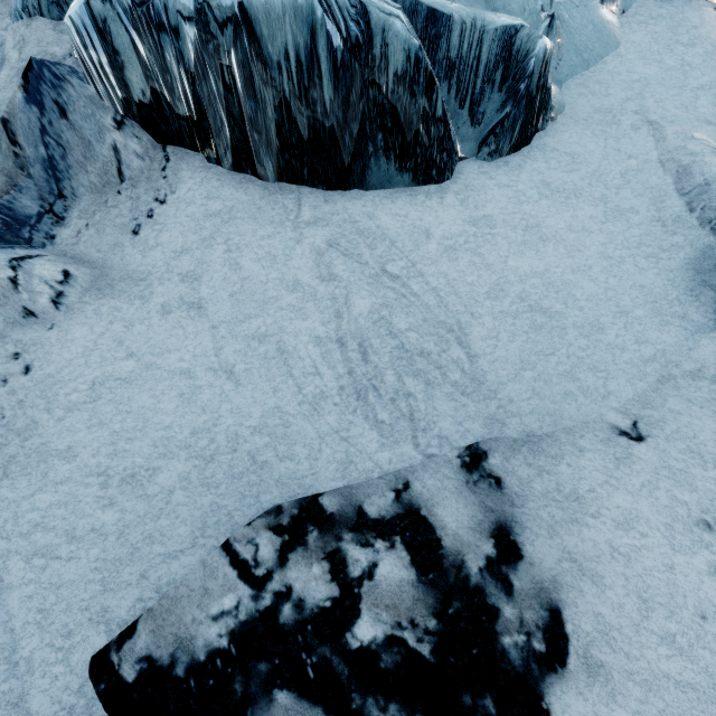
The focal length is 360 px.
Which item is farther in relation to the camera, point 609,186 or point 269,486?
point 609,186

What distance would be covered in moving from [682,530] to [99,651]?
3922mm

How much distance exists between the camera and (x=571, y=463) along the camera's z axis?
9.33 ft

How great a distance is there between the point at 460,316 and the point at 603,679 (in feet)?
8.65

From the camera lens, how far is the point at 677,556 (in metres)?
2.45

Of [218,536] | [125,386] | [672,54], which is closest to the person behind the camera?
[218,536]

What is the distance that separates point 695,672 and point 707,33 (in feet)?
26.3

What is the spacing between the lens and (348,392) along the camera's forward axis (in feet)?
9.78

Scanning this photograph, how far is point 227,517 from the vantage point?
98.8 inches

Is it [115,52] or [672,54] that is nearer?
[115,52]

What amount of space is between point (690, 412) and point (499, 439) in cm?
165

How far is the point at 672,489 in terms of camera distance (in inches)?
106

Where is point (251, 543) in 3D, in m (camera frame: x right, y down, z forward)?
(-0.72, 1.25, 2.42)

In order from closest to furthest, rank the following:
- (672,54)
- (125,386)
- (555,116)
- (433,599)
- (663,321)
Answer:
(433,599)
(125,386)
(663,321)
(555,116)
(672,54)

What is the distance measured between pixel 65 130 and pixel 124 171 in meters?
0.49

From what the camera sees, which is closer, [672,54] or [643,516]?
[643,516]

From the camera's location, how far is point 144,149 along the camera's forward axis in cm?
344

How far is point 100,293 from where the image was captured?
3102 mm

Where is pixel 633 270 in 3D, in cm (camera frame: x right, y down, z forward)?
(282, -90, 366)

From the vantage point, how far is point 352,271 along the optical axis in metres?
3.35

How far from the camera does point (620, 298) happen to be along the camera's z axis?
11.5ft

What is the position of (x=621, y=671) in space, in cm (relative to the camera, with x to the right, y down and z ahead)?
(156, 185, 211)

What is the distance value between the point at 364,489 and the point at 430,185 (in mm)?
3114
